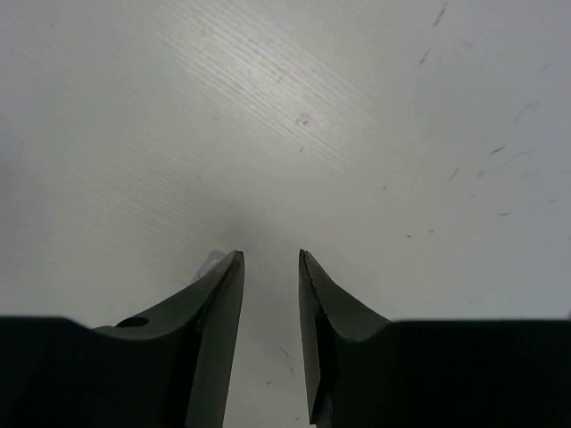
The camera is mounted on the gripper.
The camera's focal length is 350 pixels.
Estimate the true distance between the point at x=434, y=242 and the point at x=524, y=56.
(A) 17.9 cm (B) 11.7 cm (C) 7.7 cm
A

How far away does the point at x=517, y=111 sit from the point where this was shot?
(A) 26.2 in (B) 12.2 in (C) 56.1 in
B

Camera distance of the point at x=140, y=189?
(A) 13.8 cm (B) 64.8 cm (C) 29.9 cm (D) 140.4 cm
C

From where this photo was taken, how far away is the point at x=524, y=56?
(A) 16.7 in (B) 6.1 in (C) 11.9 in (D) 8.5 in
C

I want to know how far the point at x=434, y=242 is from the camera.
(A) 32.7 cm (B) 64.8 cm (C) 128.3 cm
A

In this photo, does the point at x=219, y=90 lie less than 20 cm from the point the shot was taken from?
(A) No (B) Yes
A

